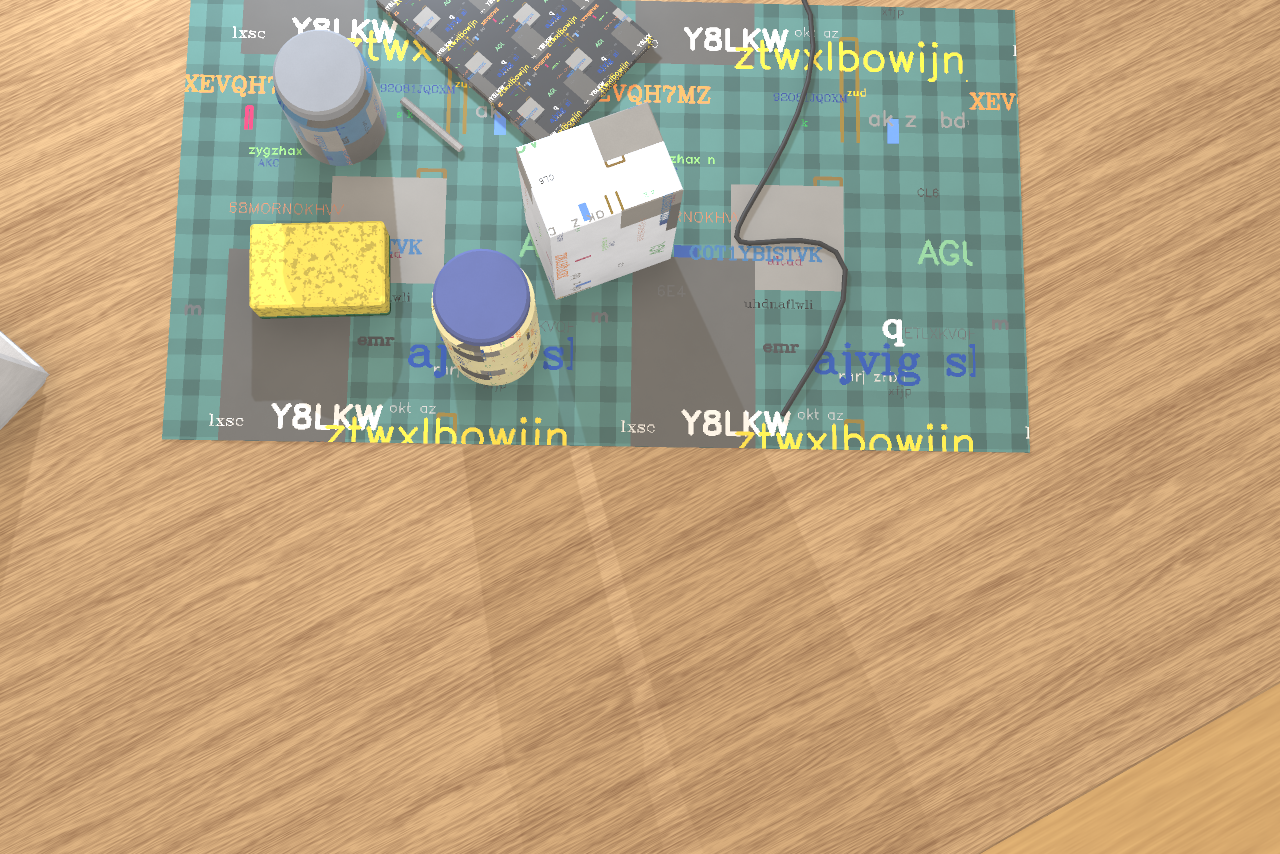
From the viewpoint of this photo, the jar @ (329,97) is 103 cm away.
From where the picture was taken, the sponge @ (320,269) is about 108 cm away.
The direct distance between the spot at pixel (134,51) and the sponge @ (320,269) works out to 24 cm.
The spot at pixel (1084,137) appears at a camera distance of 115 cm.
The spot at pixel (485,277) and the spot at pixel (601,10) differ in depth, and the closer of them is the spot at pixel (485,277).
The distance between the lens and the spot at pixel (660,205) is 98 cm.
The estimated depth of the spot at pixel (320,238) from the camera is 108 cm.
